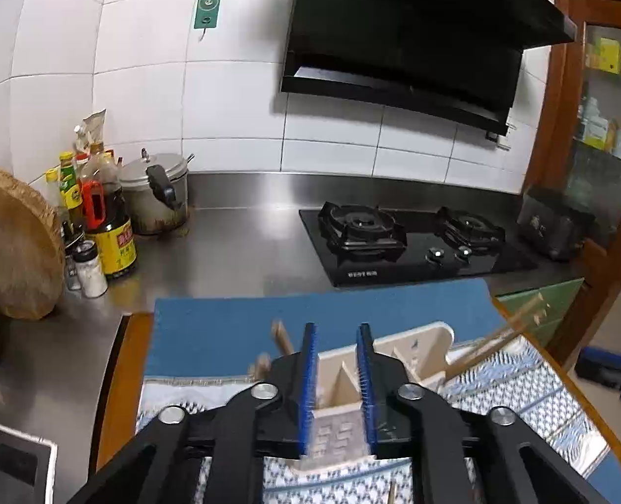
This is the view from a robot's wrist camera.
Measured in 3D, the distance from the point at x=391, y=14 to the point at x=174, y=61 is 26.3 inches.
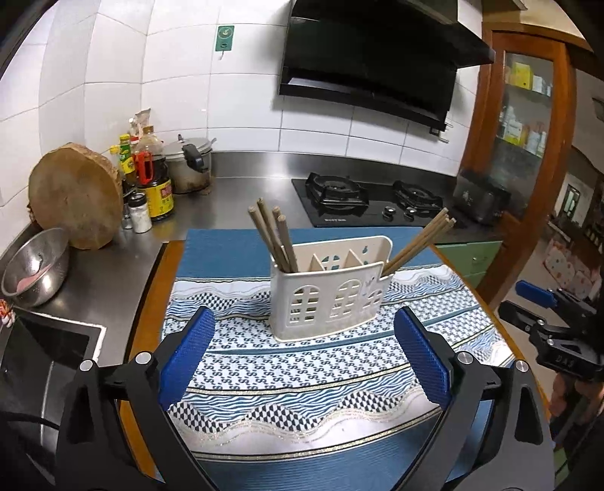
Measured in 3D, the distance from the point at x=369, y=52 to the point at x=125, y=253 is 45.5 inches.
